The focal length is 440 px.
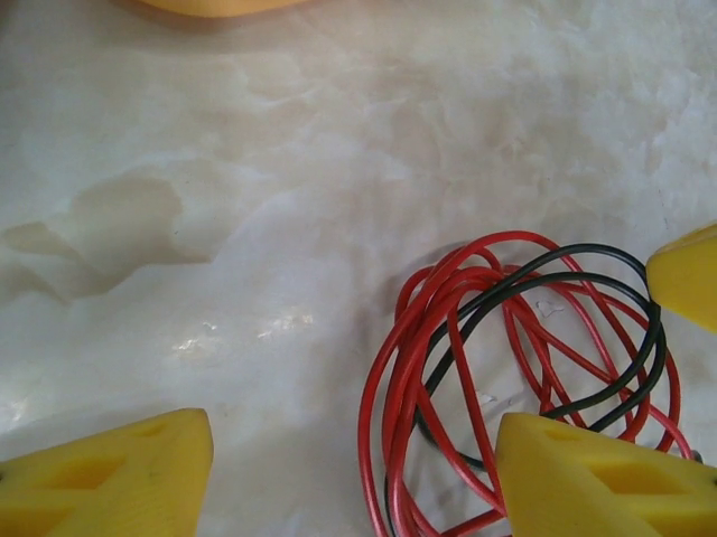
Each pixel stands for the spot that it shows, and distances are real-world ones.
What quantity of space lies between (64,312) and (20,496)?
0.051m

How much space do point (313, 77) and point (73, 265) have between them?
0.092 m

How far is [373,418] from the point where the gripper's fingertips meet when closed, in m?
0.043

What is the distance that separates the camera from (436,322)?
0.380 ft

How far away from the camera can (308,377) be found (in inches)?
5.01

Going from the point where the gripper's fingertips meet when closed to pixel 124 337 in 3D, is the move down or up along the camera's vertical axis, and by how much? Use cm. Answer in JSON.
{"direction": "up", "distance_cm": 1.8}

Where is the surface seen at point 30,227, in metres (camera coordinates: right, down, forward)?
(-0.074, -0.010, 0.101)

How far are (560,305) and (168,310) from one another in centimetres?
15.5

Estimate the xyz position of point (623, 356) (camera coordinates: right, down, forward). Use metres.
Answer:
(0.127, 0.039, 0.203)

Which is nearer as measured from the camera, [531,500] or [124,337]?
[531,500]

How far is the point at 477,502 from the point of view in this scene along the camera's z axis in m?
0.149

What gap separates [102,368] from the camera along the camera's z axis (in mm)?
103

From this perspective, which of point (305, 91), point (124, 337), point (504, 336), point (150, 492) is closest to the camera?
point (150, 492)

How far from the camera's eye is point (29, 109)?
0.104 m

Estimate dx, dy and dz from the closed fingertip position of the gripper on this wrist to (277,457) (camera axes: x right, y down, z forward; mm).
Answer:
(-21, 16, 25)

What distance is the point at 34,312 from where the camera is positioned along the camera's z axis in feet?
0.322

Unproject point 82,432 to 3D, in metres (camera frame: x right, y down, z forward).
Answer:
(-0.061, 0.036, 0.099)

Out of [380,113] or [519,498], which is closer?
[519,498]

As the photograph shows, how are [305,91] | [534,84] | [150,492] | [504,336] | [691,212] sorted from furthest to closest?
[691,212] → [534,84] → [504,336] → [305,91] → [150,492]

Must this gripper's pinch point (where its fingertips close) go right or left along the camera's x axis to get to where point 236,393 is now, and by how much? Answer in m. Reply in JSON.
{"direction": "left", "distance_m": 0.031}

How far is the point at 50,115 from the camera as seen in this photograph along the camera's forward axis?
106mm

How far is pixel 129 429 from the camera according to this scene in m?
0.080

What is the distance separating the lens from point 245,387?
0.388 ft

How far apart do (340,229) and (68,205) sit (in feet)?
0.241

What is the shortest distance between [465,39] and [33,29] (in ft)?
0.504

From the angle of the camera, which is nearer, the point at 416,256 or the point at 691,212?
the point at 416,256

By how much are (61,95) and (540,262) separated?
5.84 inches
